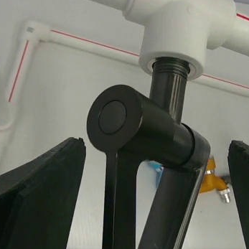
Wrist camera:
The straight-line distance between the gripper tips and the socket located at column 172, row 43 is 0.054 meters.
